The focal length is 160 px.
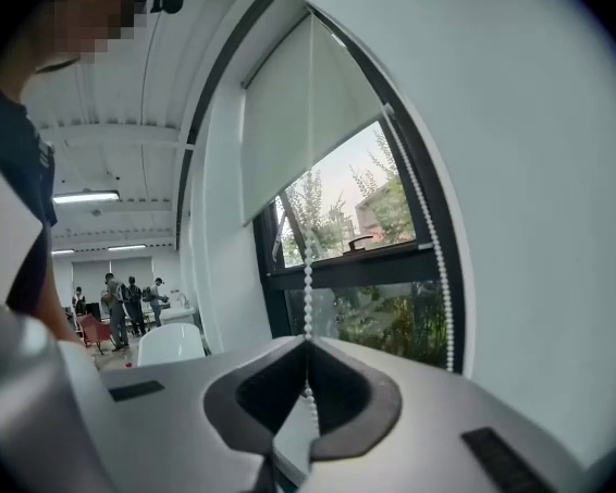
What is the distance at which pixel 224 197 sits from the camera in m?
0.751

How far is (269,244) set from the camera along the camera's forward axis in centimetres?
82.2

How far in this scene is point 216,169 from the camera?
74.1cm

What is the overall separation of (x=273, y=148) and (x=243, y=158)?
0.971 feet

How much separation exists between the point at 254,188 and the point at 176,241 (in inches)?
180.95

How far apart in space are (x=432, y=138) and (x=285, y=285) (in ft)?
2.278

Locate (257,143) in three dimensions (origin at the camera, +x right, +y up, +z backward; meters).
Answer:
(-0.252, 0.517, -0.731)

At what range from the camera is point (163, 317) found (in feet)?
5.381

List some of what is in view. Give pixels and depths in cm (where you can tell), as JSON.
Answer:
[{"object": "pale roller blind", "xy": [293, 106], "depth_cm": 56.1}, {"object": "bead chain", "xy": [309, 269]}]

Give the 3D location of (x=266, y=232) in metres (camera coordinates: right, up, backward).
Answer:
(-0.211, 0.072, -0.813)

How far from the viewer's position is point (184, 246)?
2.803 metres

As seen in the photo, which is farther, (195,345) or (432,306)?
(195,345)

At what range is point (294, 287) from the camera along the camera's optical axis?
2.183 ft

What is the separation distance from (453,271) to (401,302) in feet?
1.126

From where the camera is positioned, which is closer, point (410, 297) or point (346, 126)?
point (346, 126)

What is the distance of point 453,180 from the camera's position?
9.30 inches

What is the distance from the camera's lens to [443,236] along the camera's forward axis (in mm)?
258

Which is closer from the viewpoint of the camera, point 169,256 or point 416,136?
point 416,136
